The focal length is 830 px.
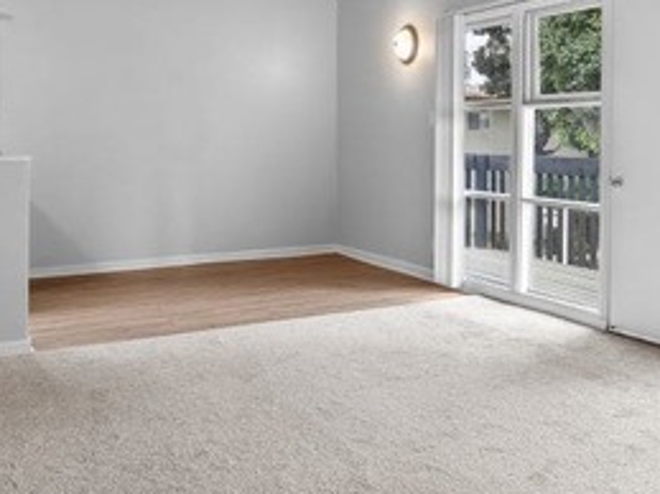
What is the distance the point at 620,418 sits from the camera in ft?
10.4

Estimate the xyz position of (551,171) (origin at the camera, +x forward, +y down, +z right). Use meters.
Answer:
(5.47, -0.51, 1.50)

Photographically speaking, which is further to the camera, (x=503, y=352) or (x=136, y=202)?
(x=136, y=202)

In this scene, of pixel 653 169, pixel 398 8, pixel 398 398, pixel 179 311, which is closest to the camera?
pixel 398 398

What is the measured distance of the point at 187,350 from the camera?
14.3ft

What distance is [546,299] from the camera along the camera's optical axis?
5.14 m

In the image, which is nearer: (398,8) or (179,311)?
(179,311)

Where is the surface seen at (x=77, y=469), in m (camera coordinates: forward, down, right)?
(2.87, 0.70, -0.79)

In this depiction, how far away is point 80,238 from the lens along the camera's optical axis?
6753 mm

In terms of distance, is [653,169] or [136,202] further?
[136,202]

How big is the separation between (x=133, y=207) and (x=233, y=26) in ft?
5.61

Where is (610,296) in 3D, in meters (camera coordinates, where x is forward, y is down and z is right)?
(4.54, 0.27, 1.56)

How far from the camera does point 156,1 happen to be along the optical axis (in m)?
6.75

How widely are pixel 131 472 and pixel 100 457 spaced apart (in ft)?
0.63

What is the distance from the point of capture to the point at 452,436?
3.05 meters

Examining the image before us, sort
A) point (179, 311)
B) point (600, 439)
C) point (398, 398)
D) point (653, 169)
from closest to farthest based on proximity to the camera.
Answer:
point (600, 439) < point (398, 398) < point (653, 169) < point (179, 311)

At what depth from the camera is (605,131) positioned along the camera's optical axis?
4.44 m

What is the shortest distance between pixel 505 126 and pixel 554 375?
2225 millimetres

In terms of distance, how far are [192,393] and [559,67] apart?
9.64 ft

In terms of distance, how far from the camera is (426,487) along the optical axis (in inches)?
103

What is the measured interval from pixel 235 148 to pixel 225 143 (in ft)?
0.32

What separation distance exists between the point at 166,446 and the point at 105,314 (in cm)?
235

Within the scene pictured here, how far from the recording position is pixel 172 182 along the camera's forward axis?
6974mm
